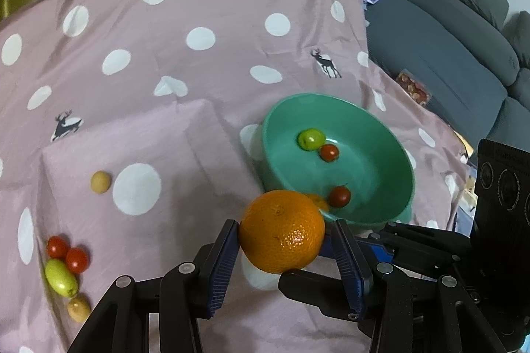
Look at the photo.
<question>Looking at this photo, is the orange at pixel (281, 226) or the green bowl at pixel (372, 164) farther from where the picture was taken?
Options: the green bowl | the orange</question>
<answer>the green bowl</answer>
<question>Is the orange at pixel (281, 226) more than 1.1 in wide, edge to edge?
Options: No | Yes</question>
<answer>Yes</answer>
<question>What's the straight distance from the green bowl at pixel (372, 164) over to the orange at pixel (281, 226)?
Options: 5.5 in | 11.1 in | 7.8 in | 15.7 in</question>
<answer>11.1 in</answer>
